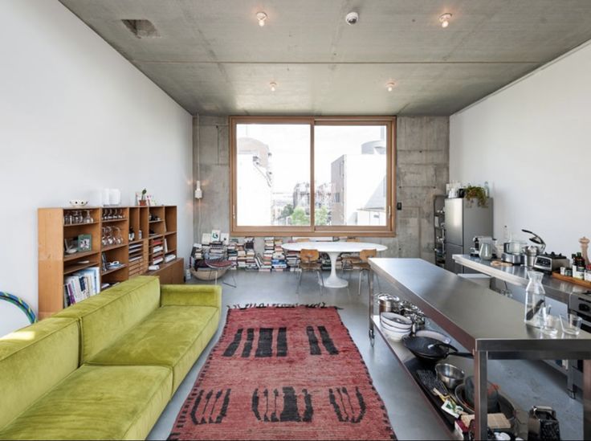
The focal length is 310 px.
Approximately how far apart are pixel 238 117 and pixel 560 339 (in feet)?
22.6

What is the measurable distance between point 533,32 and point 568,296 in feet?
10.2

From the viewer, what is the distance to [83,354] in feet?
7.20

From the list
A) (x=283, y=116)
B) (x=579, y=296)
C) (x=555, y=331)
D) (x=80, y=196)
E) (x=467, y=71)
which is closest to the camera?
(x=555, y=331)

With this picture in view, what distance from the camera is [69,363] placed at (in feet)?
6.74

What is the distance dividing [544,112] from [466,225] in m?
2.09

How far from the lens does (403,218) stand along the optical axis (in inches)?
285

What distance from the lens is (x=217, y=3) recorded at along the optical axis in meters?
3.13

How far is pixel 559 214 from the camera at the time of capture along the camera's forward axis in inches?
165

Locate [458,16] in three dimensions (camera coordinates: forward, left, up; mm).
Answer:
(3373, -1797, 2243)

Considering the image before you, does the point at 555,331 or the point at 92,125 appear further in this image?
the point at 92,125

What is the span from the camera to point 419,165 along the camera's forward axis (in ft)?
23.6

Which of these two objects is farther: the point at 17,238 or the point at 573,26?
the point at 573,26

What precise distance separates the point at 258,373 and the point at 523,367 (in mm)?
2505

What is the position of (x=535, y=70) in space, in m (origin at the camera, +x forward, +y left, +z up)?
(4.61, -3.60, 2.26)

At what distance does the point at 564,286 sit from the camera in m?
2.81

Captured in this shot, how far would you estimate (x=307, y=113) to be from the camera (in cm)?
691

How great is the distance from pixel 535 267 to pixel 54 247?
4925 millimetres

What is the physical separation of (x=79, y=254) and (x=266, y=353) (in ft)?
6.87

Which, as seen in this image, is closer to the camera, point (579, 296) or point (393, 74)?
point (579, 296)

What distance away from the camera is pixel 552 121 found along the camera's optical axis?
168 inches

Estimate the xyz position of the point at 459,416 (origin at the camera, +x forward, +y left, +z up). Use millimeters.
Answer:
(1824, -977, -1165)

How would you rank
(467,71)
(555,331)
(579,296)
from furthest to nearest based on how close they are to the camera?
(467,71)
(579,296)
(555,331)
